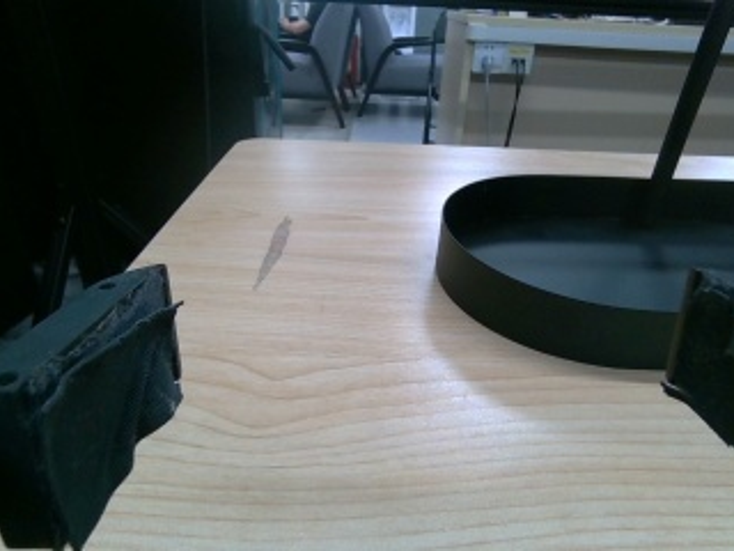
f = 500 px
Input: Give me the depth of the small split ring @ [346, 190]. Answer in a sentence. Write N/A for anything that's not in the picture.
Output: N/A
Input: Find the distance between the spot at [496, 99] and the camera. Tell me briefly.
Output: Approximately 130.5 cm.
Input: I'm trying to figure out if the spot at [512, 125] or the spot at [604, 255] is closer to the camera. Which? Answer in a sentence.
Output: That would be the spot at [604, 255].
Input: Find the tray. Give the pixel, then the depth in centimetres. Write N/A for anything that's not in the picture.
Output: [528, 311], 21.3 cm
